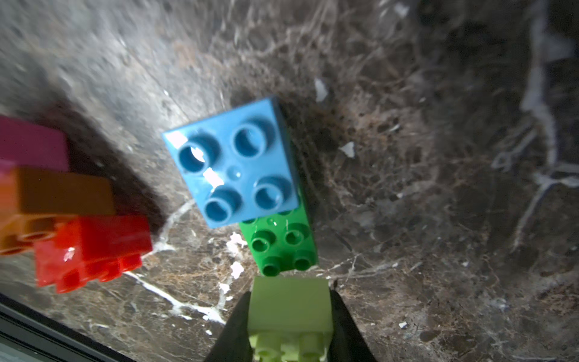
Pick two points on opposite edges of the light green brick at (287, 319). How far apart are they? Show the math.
True span ≈ 3.2 cm
Edges: (247, 319), (333, 319)
Span in the image = 333 − 247 = 86 px
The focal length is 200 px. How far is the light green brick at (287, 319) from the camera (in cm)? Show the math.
Depth = focal length × true span ÷ span in the image = 200 × 3.2 ÷ 86 = 7.4 cm
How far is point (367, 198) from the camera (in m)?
0.109
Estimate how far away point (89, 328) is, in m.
0.168
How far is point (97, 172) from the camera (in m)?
0.104
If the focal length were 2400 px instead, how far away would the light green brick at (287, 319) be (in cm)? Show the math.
Depth = focal length × true span ÷ span in the image = 2400 × 3.2 ÷ 86 = 89.3 cm
